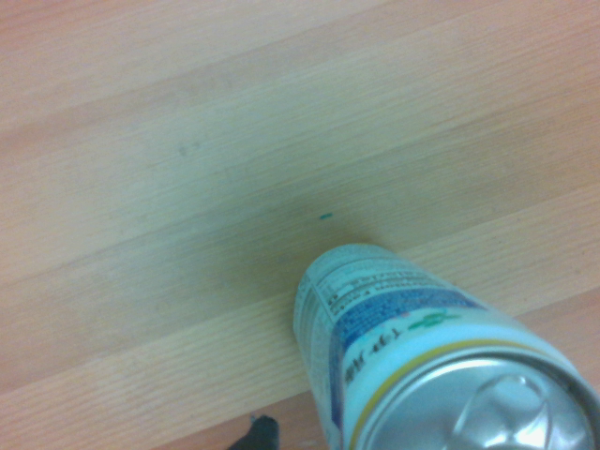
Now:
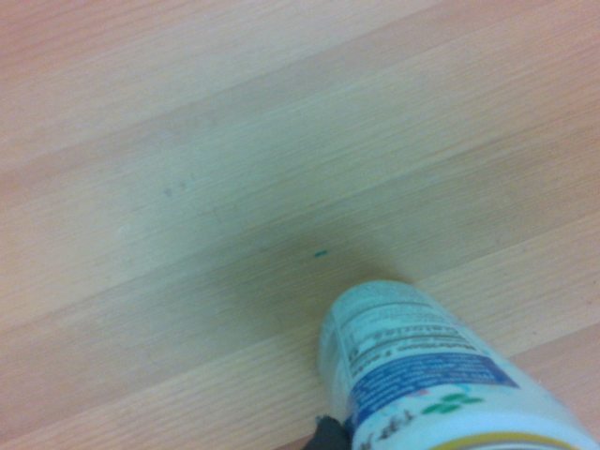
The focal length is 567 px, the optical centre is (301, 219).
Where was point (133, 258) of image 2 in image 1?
[145, 213]
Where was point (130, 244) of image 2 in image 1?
[143, 199]
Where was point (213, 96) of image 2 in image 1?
[228, 59]
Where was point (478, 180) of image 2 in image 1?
[478, 151]
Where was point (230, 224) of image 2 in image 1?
[240, 184]
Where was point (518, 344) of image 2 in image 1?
[511, 309]
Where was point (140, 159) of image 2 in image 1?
[155, 118]
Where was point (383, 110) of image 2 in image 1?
[391, 80]
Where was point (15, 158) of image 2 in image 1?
[33, 111]
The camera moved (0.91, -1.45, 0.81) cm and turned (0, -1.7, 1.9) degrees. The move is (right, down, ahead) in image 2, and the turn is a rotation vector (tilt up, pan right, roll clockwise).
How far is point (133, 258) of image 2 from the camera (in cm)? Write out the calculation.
Match in image 1: (145, 213)
Lens distortion: small
With the camera's turn undone = (145, 213) rotated by (0, 1.7, -1.9) degrees = (163, 218)
Shift in y = 218 - 258 = -40 px
Pixels from centre = 218 - 219 = -1 px
Depth = (focal length * move down - pixels from centre * move ahead) / shift = (567 * (-1.45) - (-1) * 0.81) / (-40) = (-822.15 - (-0.81)) / (-40) = -821.34 / (-40) = 20.5 cm
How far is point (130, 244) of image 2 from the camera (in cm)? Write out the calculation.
Match in image 1: (143, 199)
Lens distortion: small
With the camera's turn undone = (143, 199) rotated by (0, 1.7, -1.9) degrees = (160, 204)
Shift in y = 204 - 244 = -40 px
Pixels from centre = 204 - 219 = -15 px
Depth = (focal length * move down - pixels from centre * move ahead) / shift = (567 * (-1.45) - (-15) * 0.81) / (-40) = (-822.15 - (-12.15)) / (-40) = -810 / (-40) = 20.2 cm
